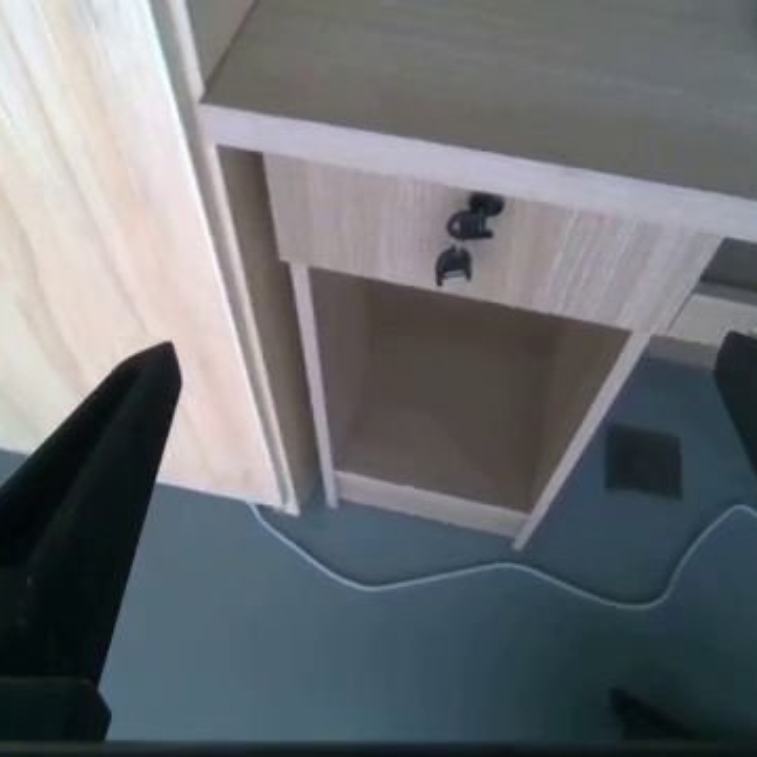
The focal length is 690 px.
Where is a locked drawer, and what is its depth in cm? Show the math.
Pixel: (587, 266)
Edge pixels: (273, 207), (691, 286)
Apparent size = √((691 − 273)² + (286 − 207)²) = 425 px
True size ≈ 28.5 cm
Distance from the camera = focal length × true size ÷ apparent size = 690 × 28.5 ÷ 425 = 46.3 cm
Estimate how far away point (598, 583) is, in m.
0.99
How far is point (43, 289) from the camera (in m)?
0.58
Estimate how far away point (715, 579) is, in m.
1.00
